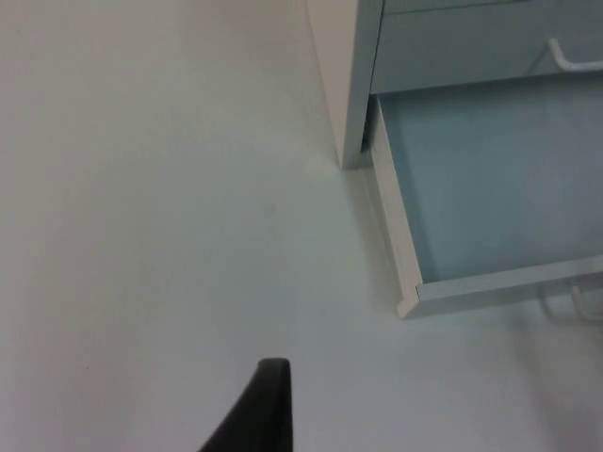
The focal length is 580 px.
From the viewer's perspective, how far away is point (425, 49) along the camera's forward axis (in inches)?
15.46

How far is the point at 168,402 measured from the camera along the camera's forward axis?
0.425 meters

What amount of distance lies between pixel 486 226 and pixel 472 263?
3.6cm

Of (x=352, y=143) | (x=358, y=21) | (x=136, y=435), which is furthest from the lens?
(x=352, y=143)

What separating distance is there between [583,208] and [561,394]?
162 millimetres

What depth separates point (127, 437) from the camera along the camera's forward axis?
0.415 m

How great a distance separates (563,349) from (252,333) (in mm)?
239

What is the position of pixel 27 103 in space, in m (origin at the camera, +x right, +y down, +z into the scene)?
(-0.259, -0.125, 0.544)

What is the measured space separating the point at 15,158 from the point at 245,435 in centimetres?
50.6

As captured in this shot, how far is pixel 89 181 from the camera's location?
1.665 feet

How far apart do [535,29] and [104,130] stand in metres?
0.368

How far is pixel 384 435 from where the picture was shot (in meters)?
0.416

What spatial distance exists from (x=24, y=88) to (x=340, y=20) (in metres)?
0.322

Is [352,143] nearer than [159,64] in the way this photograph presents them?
Yes

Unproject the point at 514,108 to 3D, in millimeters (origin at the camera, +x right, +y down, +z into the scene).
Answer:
(185, -113, 513)

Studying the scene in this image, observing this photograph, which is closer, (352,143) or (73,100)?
(352,143)

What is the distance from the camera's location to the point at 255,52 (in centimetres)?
57.5

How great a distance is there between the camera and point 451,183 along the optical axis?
0.490 meters

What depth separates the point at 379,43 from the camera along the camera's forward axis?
380mm

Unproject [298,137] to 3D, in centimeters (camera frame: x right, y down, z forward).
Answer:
(-0.7, -9.1, 53.0)

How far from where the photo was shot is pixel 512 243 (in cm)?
47.6

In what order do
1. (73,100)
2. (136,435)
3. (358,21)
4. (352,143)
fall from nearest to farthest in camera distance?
(358,21)
(136,435)
(352,143)
(73,100)

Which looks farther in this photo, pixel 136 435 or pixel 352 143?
pixel 352 143
